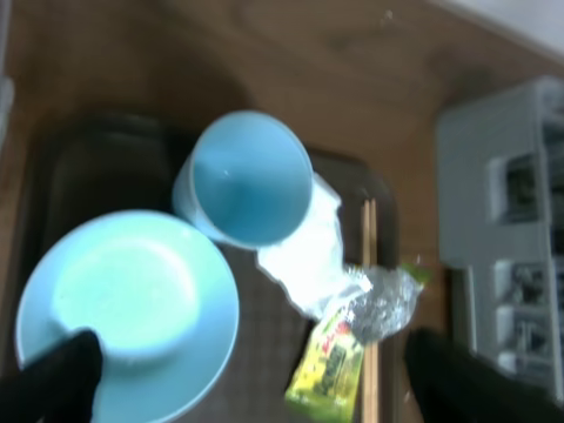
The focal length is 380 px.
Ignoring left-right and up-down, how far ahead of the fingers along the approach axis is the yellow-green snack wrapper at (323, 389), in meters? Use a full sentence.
The remaining forward travel before the fingers are even with the yellow-green snack wrapper at (323, 389) is 0.139 m.
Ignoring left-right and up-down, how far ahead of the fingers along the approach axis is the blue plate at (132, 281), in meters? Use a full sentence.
The remaining forward travel before the fingers are even with the blue plate at (132, 281) is 0.139 m.
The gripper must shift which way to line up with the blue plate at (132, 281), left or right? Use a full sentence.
To line up with the blue plate at (132, 281), the gripper must shift left.
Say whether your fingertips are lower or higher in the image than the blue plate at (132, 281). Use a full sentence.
In the image, the fingertips appear lower than the blue plate at (132, 281).
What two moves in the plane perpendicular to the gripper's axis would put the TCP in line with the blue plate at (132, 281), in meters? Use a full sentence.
It's 0.082 m left and 0.082 m down in the gripper's frame.
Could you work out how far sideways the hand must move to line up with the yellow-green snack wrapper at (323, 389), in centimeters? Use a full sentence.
Lining my fingers up with the yellow-green snack wrapper at (323, 389) takes a sideways move of 5.6 cm right.
